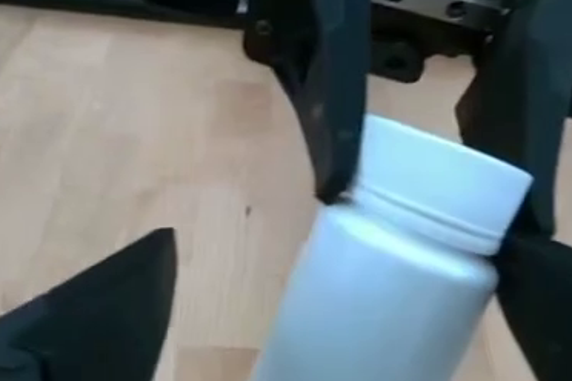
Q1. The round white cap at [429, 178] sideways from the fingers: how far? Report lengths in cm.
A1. 1.6 cm to the right or so.

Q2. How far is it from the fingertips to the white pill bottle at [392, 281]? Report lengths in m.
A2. I estimate 0.024 m.

